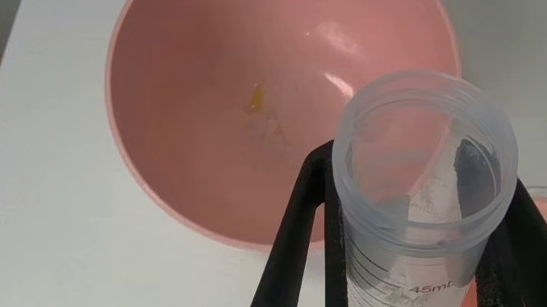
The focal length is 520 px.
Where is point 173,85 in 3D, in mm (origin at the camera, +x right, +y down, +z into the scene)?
(-47, -33, 268)

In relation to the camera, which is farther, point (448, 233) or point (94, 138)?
point (94, 138)

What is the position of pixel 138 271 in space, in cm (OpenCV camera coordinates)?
(-7.2, 6.5, 29.7)

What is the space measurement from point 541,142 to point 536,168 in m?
0.016

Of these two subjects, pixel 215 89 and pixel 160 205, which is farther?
pixel 215 89

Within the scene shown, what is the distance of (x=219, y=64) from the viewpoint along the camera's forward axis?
28.6 centimetres

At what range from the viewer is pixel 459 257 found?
9.1cm

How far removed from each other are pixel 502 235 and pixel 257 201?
189 millimetres

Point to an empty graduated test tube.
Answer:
(414, 228)

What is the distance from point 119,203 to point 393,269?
0.769ft

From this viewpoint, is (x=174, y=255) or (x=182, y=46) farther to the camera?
(x=174, y=255)

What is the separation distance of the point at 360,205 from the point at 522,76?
234 millimetres

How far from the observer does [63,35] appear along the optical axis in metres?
0.326

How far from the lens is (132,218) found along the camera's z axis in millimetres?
303

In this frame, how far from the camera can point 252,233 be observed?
235mm

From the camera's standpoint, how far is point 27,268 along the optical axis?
1.007ft

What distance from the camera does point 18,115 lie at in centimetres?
32.2

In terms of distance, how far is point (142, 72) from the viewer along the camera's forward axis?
0.250 meters
